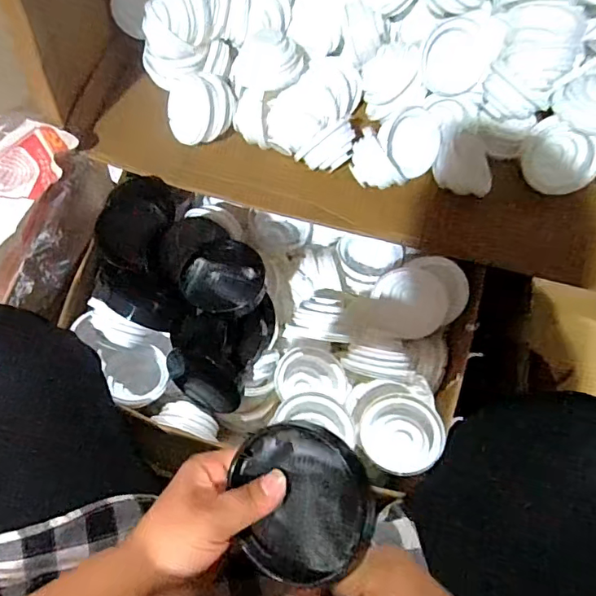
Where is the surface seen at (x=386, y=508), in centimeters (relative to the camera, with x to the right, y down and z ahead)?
(8.0, 20.2, 51.0)

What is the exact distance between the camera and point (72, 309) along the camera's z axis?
0.553 meters

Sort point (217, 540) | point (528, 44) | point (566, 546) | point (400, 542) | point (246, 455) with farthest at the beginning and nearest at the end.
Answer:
point (528, 44) → point (566, 546) → point (400, 542) → point (246, 455) → point (217, 540)

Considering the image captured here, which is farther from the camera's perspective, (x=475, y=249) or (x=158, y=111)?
(x=475, y=249)

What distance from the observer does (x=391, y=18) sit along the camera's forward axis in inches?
27.58

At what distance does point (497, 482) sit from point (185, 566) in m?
0.426

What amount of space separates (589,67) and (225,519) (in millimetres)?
693

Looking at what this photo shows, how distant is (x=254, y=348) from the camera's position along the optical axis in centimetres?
52.8

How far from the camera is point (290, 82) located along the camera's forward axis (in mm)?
620

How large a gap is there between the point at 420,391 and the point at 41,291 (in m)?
0.450

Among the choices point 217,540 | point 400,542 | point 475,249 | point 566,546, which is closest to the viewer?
point 217,540

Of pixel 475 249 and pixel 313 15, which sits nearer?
pixel 313 15

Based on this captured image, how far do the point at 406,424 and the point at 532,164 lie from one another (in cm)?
33.7

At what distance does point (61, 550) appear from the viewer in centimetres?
37.6

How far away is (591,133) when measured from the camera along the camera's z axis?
640 millimetres

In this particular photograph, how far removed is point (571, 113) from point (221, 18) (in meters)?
0.419

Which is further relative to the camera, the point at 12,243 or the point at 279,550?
the point at 12,243

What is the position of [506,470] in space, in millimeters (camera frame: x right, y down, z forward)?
(224, 191, 613)

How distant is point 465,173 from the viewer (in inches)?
25.37

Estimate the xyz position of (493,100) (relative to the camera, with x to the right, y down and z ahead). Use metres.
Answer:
(0.227, -0.237, 0.660)

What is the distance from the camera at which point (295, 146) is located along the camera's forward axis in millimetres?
644

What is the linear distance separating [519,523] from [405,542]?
177 millimetres

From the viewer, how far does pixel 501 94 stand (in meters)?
0.654
